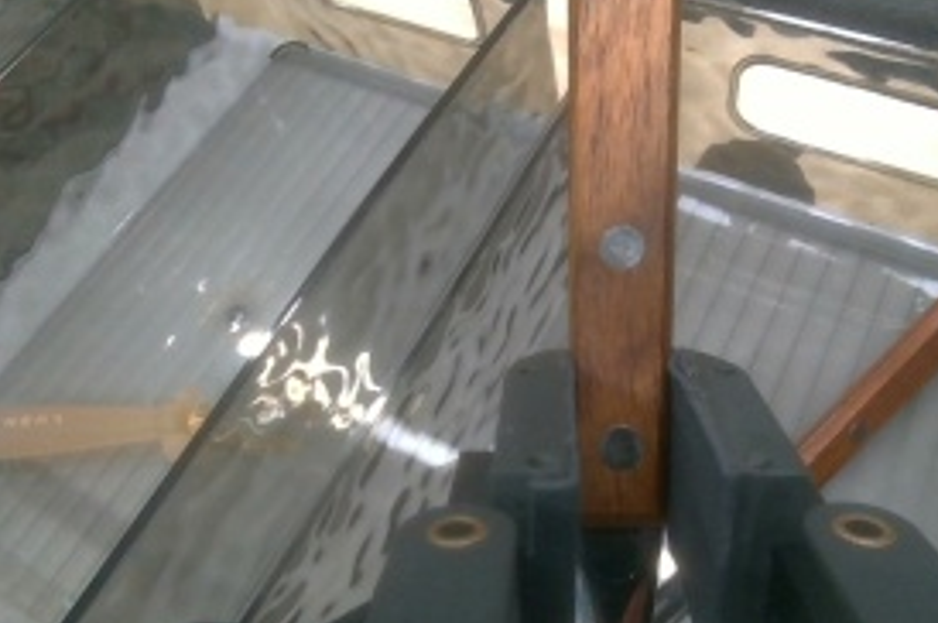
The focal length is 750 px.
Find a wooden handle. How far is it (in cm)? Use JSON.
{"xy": [617, 131], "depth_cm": 8.4}
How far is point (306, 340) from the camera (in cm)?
19.7
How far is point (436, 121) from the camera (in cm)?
21.2
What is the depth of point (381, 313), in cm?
22.6
